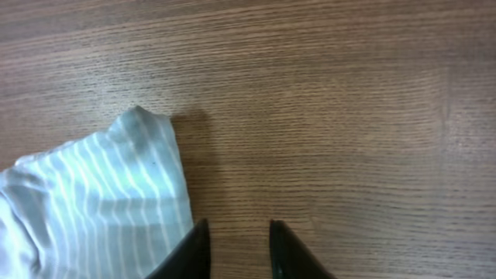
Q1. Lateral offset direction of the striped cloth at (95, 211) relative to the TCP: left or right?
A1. left

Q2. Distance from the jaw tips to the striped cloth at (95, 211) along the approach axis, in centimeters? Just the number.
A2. 5.7

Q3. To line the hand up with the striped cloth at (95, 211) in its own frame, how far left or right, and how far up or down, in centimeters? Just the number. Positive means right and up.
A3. [-9.9, -4.1]

